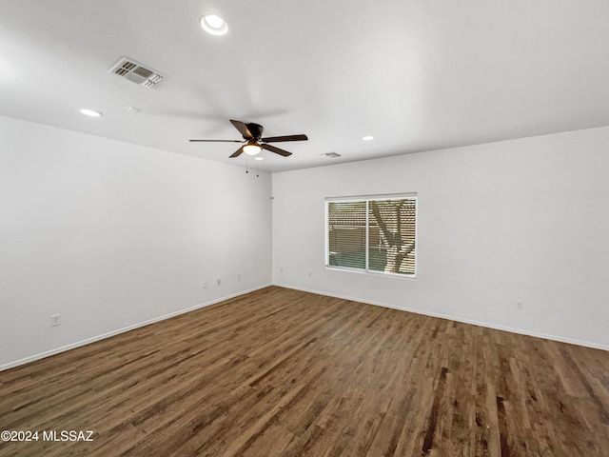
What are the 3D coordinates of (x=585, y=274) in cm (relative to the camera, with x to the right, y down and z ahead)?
(363, 60, 307)

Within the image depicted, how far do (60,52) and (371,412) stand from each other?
355 cm

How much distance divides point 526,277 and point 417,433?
2917mm

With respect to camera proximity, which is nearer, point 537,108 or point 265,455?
point 265,455

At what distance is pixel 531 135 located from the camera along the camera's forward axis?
3.28 meters

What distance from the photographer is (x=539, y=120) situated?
2.76 meters

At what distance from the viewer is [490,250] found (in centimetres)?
359

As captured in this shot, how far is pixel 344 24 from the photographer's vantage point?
138 centimetres

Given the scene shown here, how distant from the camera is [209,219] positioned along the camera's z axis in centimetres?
466

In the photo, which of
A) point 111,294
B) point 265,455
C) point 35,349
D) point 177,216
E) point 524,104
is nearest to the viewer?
point 265,455

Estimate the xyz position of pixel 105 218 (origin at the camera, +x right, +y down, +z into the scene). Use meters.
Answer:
(-2.81, -0.14, 3.36)

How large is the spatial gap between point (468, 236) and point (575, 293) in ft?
4.47

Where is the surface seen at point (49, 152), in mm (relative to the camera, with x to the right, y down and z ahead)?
(-3125, -925, 2910)

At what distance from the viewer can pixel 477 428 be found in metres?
1.84

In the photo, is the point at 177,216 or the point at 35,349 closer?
the point at 35,349

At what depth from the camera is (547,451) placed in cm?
166

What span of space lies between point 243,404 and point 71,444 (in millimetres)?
1202

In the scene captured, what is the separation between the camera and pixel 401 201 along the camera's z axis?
4410 millimetres

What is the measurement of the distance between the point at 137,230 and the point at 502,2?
4530 millimetres

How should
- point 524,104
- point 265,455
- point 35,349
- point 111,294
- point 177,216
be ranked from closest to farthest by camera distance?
1. point 265,455
2. point 524,104
3. point 35,349
4. point 111,294
5. point 177,216

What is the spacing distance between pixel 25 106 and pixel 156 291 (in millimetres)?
2745

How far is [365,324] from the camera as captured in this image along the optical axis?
3.75m
